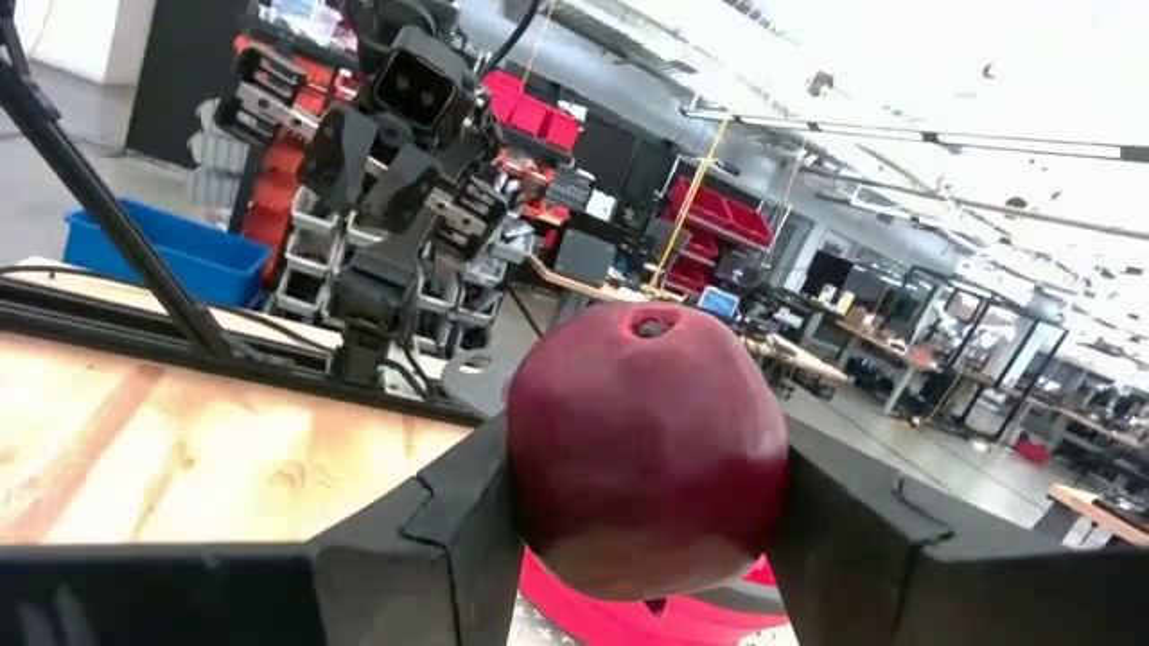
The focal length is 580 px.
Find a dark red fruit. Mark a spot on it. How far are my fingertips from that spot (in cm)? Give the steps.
Where the fingertips would meet: at (633, 424), depth ≈ 10.9 cm
Dark red fruit: at (649, 445), depth ≈ 7.6 cm
Ahead = object depth − fingertip depth = 7.6 − 10.9 = -3.3 cm
Right of the fingertips ≈ -0.1 cm
Down from the fingertips ≈ -0.3 cm
Distance = √(ahead² + right² + down²) = √((-3.3)² + (-0.1)² + (-0.3)²) = 3.3 cm
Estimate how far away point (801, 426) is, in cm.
9.1
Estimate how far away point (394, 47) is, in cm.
36.9
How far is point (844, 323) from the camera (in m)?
5.47
